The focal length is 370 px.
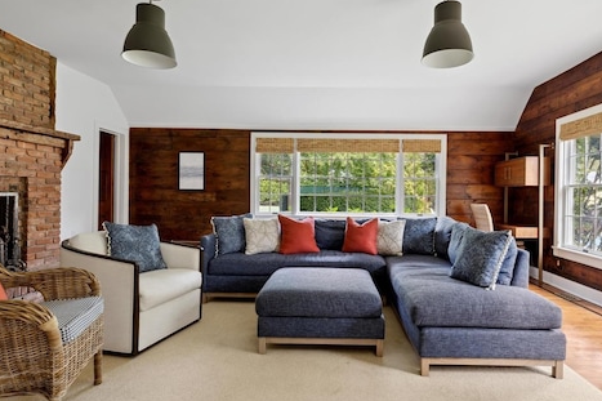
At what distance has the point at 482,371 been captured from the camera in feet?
7.07

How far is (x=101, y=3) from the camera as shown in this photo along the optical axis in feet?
9.33

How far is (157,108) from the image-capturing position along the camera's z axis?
543 centimetres

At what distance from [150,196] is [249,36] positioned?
3359mm

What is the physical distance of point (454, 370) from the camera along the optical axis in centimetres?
218

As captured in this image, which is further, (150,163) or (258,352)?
(150,163)

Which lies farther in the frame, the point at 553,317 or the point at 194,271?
the point at 194,271

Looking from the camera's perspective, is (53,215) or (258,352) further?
(53,215)

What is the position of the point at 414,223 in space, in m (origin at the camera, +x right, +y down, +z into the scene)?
(1.32, 0.27, 4.13)

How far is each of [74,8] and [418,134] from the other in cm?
420

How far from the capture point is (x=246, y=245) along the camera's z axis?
411cm

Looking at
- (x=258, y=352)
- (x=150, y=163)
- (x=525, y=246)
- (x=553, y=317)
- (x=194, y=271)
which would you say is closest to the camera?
(x=553, y=317)

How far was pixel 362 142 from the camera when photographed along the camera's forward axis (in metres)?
5.34

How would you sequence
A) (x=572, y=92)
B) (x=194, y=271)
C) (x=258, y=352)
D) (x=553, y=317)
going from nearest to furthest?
(x=553, y=317) < (x=258, y=352) < (x=194, y=271) < (x=572, y=92)

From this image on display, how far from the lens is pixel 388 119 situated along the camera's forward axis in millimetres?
5171

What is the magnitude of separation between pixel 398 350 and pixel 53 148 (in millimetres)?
3947

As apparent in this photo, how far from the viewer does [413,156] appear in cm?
540

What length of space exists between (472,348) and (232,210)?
4.17 metres

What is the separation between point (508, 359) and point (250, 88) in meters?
4.21

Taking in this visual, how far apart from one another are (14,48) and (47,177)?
1233 mm

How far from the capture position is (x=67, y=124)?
4.43m

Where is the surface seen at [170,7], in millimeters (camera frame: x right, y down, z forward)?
(-955, -1446, 2839)

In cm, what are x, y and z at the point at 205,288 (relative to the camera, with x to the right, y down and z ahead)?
(-94, 88, 382)
